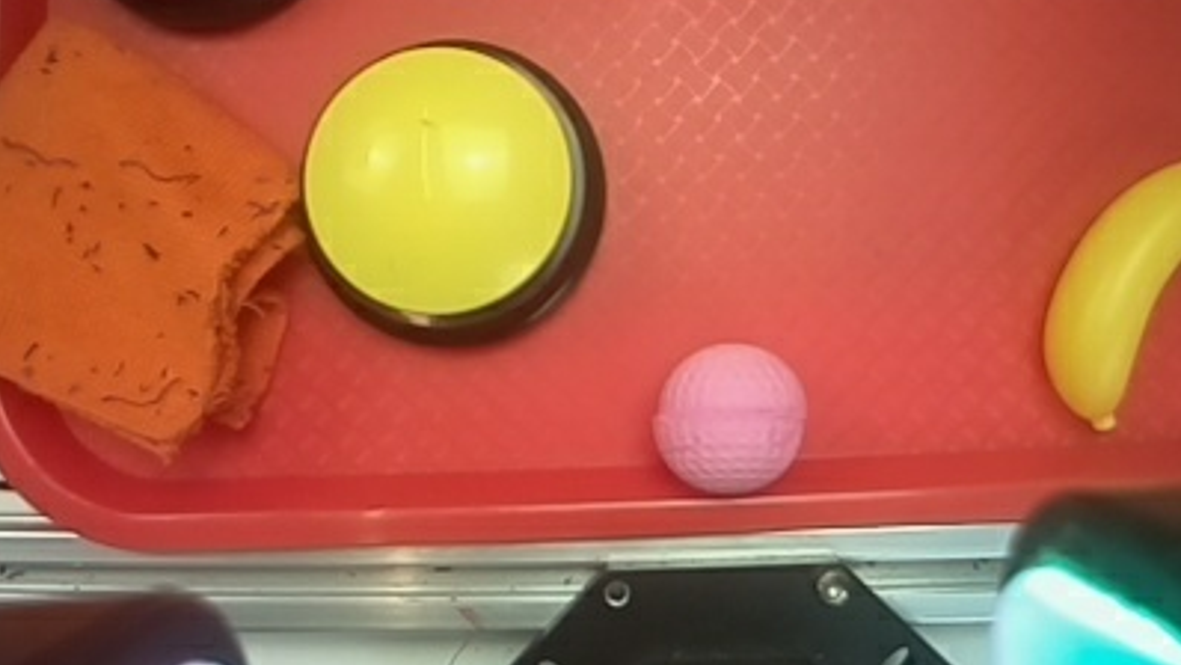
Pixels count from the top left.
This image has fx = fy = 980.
Reading the picture like a line of English text, which of the yellow toy banana or the yellow-topped button at (446, 191) would you reach last?
The yellow toy banana

Going to the yellow toy banana after the yellow-topped button at (446, 191), would the gripper head left or right?
Right

Would the left arm have the shorter reach to the folded orange cloth at (105, 238), if arms stood at the photo's left and right edges?
Yes

